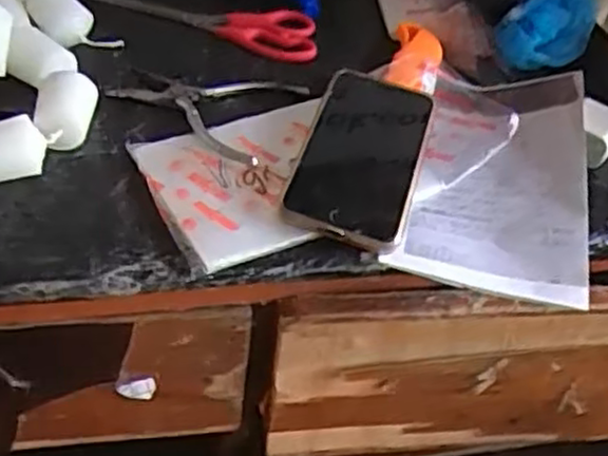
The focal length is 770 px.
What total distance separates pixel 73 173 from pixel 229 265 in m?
0.127

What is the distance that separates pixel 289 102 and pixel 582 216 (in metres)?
0.218

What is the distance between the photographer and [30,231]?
448 mm

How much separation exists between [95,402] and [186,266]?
0.121 meters

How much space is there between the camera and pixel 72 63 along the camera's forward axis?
523mm

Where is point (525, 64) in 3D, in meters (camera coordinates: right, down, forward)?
(0.178, -0.132, 0.624)

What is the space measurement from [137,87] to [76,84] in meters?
0.060

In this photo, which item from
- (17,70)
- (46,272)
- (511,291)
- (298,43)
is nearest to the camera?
(46,272)

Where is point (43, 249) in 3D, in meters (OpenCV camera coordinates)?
(-0.151, 0.013, 0.439)

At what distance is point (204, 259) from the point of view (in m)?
0.445

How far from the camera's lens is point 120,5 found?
24.89 inches

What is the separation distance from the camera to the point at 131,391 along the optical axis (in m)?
0.492

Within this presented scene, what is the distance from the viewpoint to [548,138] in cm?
54.9

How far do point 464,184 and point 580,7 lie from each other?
206 mm

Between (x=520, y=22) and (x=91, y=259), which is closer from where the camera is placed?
(x=91, y=259)

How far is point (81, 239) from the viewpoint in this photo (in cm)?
44.7

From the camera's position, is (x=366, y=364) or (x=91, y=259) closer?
(x=91, y=259)

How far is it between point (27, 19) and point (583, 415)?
1.622 ft

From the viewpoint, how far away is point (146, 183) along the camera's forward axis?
0.486 m

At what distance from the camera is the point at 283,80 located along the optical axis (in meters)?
0.583

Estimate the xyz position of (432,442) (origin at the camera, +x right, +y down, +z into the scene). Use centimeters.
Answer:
(9.1, 15.3, 56.5)

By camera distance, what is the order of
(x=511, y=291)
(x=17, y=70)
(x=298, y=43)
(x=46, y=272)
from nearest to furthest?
1. (x=46, y=272)
2. (x=511, y=291)
3. (x=17, y=70)
4. (x=298, y=43)
